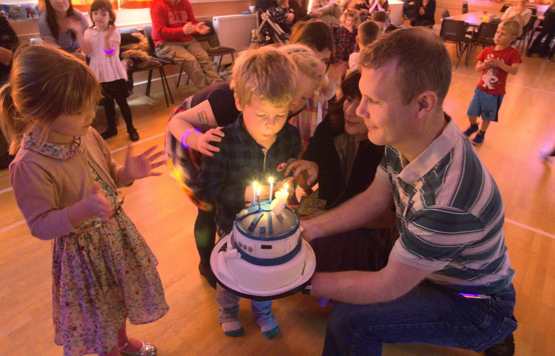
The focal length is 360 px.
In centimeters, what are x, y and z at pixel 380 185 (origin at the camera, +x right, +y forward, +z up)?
(50, 174, -4)

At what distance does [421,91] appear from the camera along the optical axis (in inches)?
48.5

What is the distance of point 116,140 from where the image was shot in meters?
4.14

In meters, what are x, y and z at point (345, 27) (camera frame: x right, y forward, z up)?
(1.09, 5.77, 2.41)

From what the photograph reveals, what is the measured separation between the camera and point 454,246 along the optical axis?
1.24m

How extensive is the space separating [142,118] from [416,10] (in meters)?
9.16

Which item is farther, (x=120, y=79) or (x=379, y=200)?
(x=120, y=79)

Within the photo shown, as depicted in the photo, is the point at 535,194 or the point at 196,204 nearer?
the point at 196,204

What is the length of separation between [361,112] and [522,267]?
2035 mm

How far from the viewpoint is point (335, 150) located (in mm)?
2092

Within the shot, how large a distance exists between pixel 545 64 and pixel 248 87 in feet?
32.9

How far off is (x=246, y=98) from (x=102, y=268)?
89 centimetres

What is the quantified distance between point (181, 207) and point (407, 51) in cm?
228

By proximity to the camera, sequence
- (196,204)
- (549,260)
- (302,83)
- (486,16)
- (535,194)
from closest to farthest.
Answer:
(302,83), (196,204), (549,260), (535,194), (486,16)

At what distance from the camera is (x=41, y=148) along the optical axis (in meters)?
1.19

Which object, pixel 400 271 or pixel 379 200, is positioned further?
pixel 379 200

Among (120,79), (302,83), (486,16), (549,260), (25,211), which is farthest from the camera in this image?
(486,16)

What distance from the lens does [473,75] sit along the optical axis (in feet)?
24.6

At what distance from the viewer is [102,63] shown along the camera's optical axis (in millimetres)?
3916

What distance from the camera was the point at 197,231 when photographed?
213 cm

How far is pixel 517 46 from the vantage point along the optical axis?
9.59 metres

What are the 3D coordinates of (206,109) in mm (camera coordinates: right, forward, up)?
(-362, 1827, 349)

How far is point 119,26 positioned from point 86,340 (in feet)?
16.6
